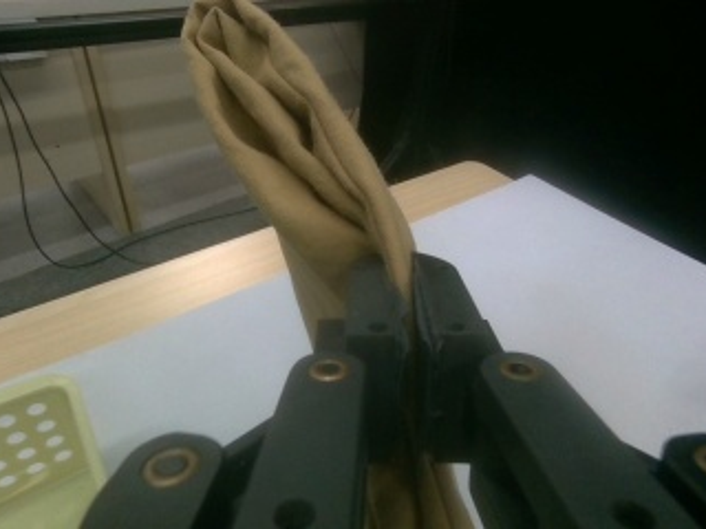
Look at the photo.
Depth of the spot at pixel <321, 452> from the viewer? Answer in a sentence.
Answer:
That's 0.055 m.
Who is nearer to the camera, the spot at pixel <113, 448> or the spot at pixel <186, 289>? Tell me briefly.
Answer:
Closer: the spot at pixel <113, 448>
Tell me the distance between the camera and the spot at pixel <60, 42>. Tell me briefly.
Answer:
About 0.970 m.
